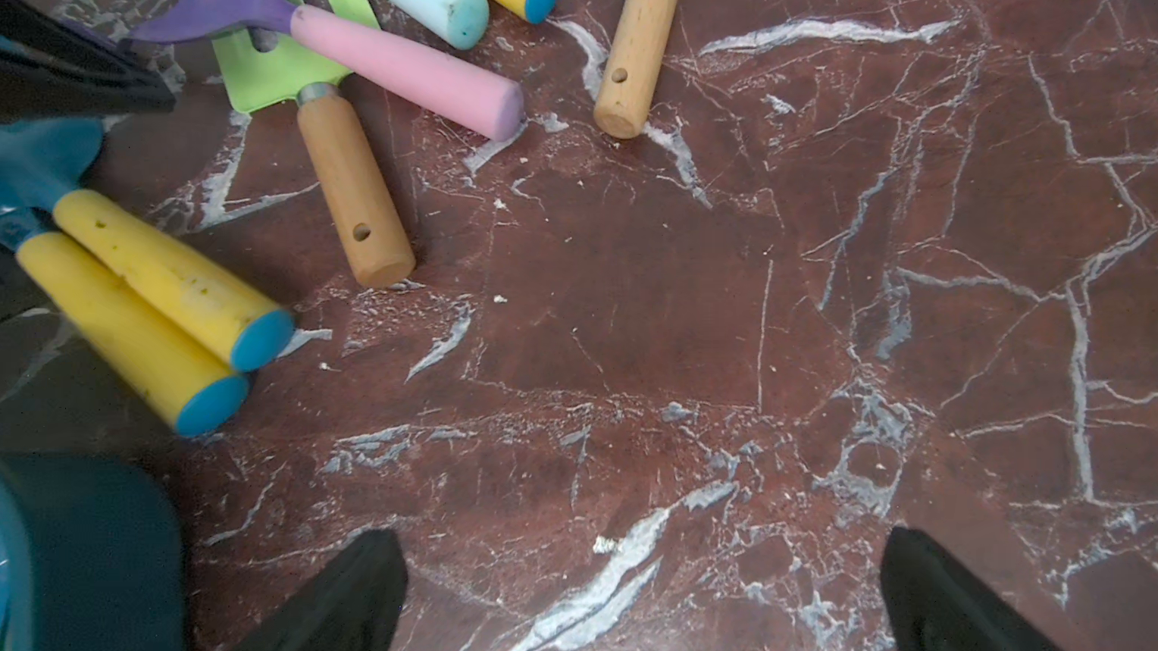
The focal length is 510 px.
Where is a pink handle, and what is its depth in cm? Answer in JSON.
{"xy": [479, 98], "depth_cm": 21.6}
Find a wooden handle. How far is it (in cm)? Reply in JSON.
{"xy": [635, 57], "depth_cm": 22.2}
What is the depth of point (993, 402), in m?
0.214
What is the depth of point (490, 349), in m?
0.215
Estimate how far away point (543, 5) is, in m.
0.241
